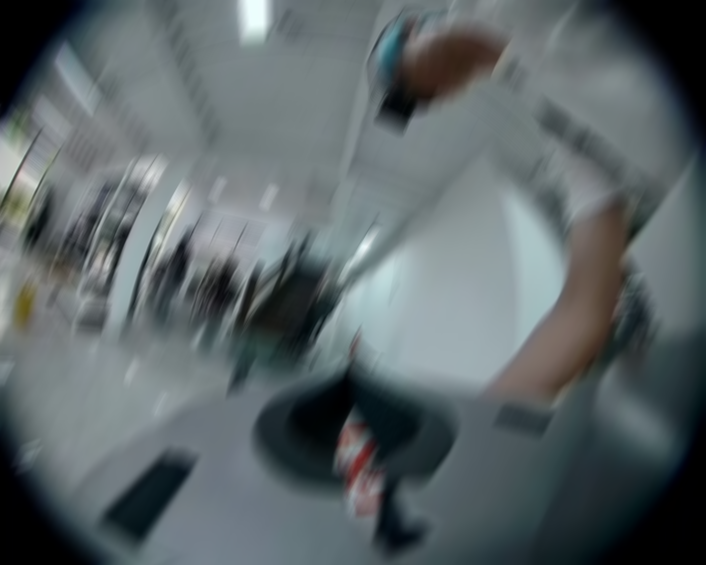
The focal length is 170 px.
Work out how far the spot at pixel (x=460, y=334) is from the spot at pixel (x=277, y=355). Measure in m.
2.17
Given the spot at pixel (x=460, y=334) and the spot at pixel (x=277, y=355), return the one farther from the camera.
spot at pixel (x=277, y=355)
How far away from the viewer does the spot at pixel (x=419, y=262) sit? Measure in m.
2.09
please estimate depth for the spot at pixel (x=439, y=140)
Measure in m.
1.26
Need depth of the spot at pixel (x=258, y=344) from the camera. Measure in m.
2.26
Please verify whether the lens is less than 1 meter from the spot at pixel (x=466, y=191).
no
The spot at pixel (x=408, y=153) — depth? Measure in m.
1.51
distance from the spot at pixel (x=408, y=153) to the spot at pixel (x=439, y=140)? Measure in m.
0.36
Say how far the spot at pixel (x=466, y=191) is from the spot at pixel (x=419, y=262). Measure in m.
1.01
